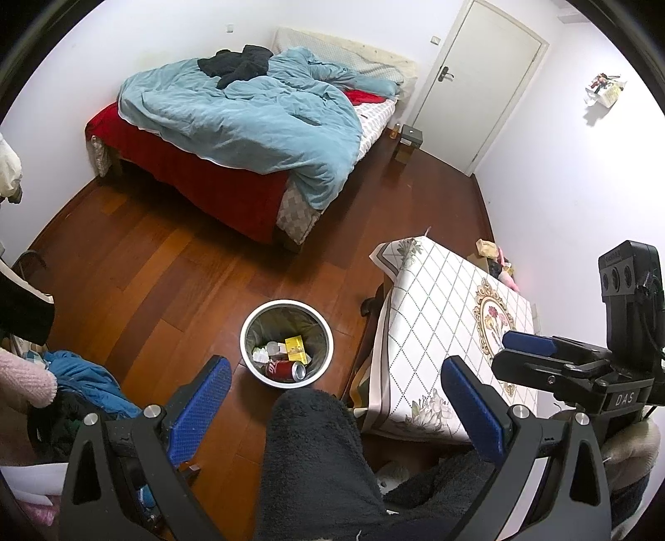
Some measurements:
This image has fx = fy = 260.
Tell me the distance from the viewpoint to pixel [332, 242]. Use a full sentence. The distance between the lens and pixel [332, 242] is 1.257 m.
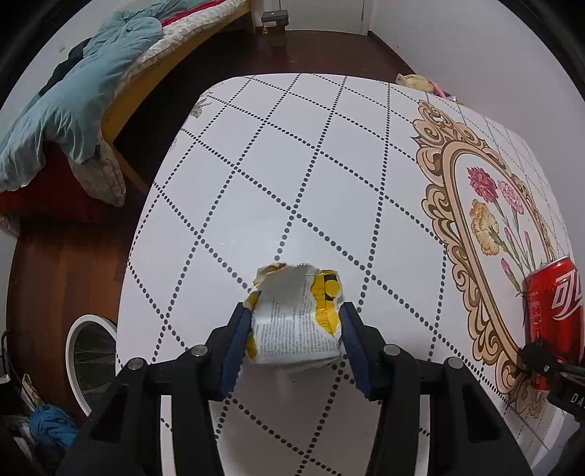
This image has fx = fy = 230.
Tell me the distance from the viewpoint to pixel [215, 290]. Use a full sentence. The distance between the lens and pixel [215, 290] is 0.132 m.
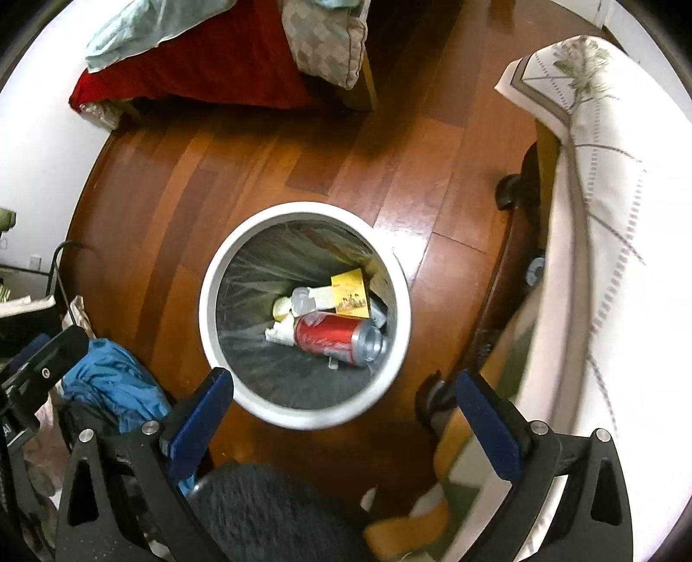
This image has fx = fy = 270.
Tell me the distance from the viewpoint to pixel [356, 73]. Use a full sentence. The distance between the lens and pixel [356, 73] is 0.377 m.
